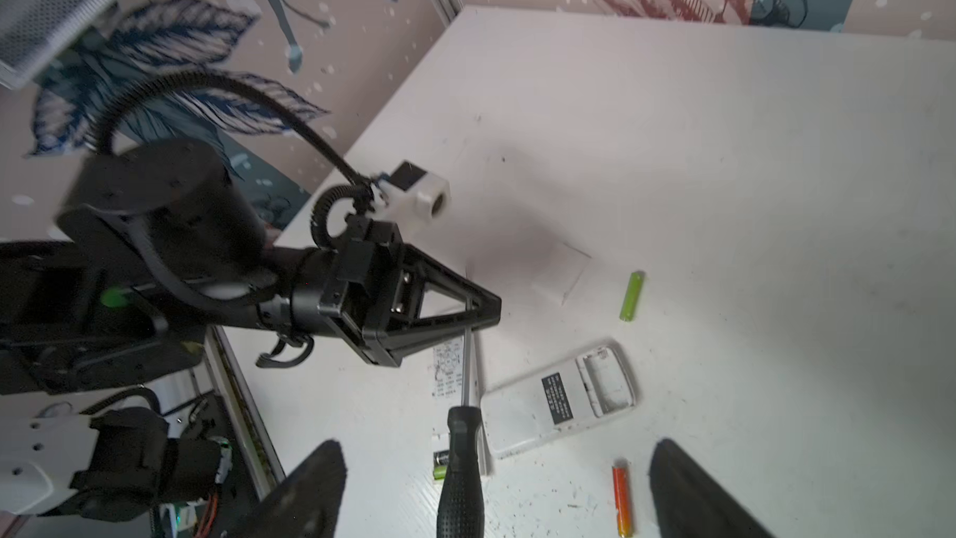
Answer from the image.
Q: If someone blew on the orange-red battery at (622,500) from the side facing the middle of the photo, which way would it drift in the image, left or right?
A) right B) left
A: A
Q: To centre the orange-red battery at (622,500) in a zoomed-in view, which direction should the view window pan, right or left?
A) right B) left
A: A
